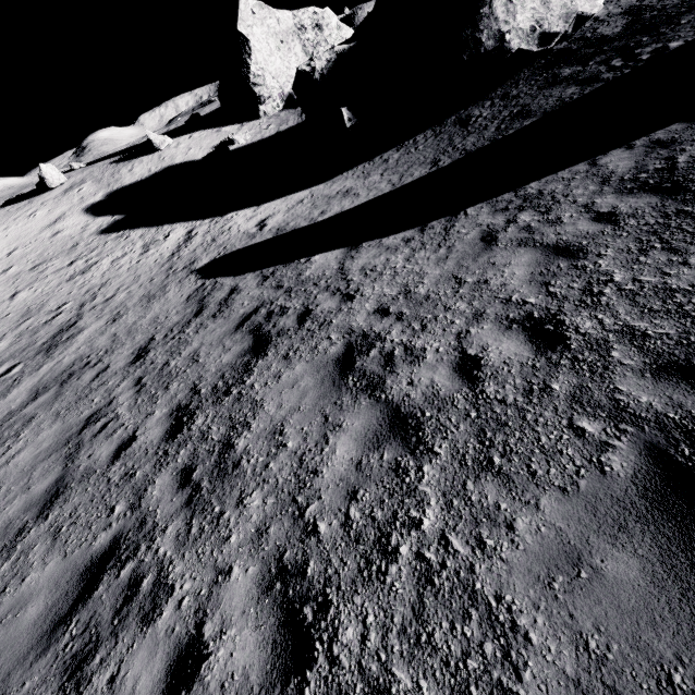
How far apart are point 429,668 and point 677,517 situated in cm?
199

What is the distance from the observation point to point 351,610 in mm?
2805

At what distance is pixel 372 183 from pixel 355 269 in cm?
808

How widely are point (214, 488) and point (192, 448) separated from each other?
111 cm

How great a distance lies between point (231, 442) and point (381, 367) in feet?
8.06

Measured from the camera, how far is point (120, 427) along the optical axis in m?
6.63

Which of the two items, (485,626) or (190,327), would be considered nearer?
(485,626)

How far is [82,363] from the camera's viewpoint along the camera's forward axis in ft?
32.8

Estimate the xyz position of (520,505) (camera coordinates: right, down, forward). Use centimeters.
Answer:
(144, 133, 291)

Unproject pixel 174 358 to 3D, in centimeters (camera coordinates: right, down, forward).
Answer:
(-409, 27, 825)

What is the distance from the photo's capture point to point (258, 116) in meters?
31.1

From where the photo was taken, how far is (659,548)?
2.34 metres

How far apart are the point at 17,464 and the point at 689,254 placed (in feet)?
38.1

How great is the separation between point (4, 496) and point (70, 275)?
15.3 m

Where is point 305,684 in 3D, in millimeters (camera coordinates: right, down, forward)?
(-305, 2456, 2539)

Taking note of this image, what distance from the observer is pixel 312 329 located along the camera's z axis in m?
6.96

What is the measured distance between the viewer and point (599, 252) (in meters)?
5.29

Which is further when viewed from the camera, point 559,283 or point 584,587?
point 559,283

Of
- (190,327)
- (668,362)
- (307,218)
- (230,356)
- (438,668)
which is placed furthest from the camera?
(307,218)

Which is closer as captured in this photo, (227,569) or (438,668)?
(438,668)

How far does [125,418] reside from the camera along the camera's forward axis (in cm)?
683

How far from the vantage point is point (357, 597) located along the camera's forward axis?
2861 millimetres

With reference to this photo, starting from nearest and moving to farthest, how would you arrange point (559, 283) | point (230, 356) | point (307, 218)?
point (559, 283), point (230, 356), point (307, 218)
